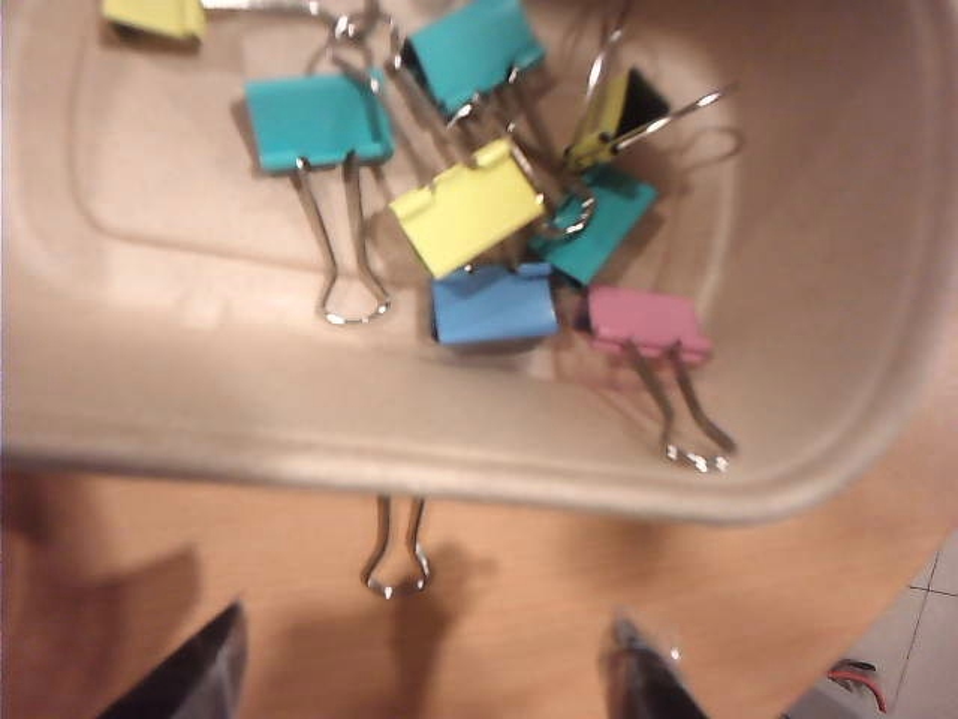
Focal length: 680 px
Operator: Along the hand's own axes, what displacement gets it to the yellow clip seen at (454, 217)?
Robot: right by 0.2 centimeters, up by 4.1 centimeters, forward by 6.1 centimeters
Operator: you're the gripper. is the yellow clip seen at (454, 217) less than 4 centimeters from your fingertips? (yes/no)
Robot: no
